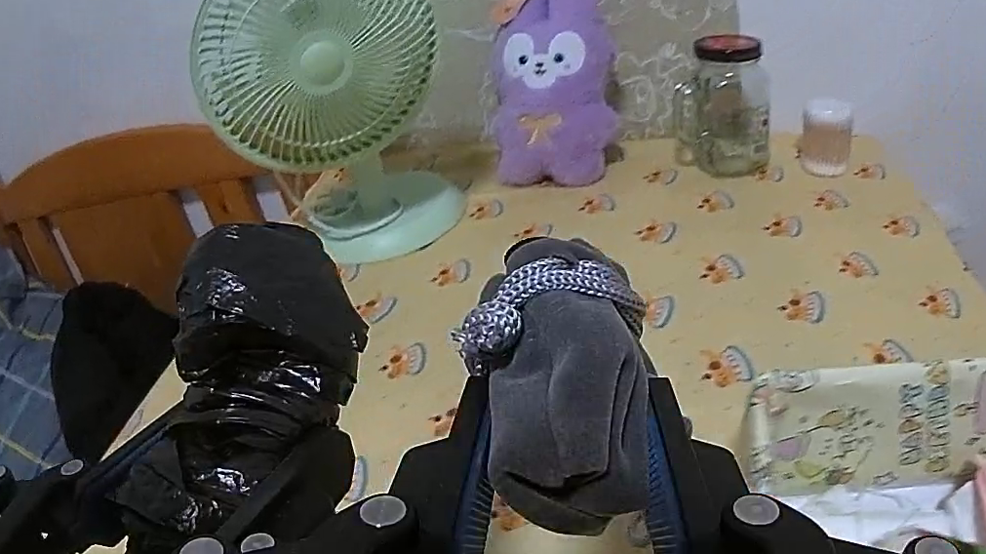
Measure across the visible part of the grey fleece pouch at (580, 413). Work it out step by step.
Actual span ~ 2.7 cm
Opposite edges: (490, 413), (648, 413)
Span in pixels = 648 - 490 = 158 px
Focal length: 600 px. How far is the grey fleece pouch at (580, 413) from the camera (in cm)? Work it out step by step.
Distance = focal length * actual span / span in pixels = 600 * 2.7 / 158 = 10.3 cm
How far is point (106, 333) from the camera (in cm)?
72.2
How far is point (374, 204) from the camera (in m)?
0.618
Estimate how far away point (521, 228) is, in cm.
59.4
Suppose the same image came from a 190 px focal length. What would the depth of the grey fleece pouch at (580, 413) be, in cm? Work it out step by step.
Distance = focal length * actual span / span in pixels = 190 * 2.7 / 158 = 3.2 cm
